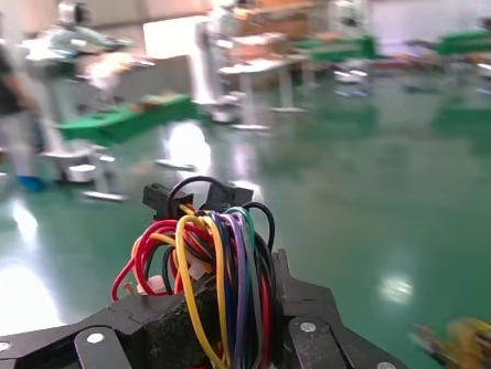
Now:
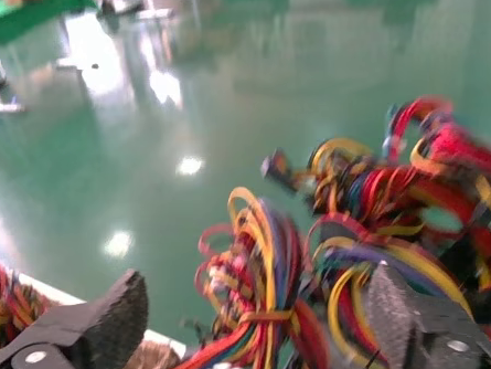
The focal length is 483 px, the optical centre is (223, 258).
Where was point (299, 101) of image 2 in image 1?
[383, 220]
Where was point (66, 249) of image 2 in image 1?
hidden
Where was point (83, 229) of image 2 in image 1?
hidden
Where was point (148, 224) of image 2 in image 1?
hidden
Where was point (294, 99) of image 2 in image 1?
[377, 218]
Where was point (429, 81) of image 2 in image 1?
out of view
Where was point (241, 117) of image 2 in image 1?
[324, 229]
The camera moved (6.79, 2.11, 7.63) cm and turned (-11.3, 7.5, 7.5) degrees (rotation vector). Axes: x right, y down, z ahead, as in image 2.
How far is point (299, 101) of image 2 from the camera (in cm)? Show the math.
In image 1: (383, 220)
Lens distortion: small
Corrected for the turn = (383, 220) rotated by (11.3, -7.5, -7.5) degrees = (308, 108)
Parallax in x = 308 - 299 = 9 px, too small to triangulate
Depth ≈ 291.7 cm
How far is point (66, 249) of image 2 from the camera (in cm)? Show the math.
In image 1: hidden, so can't triangulate
Depth ≈ 222.9 cm
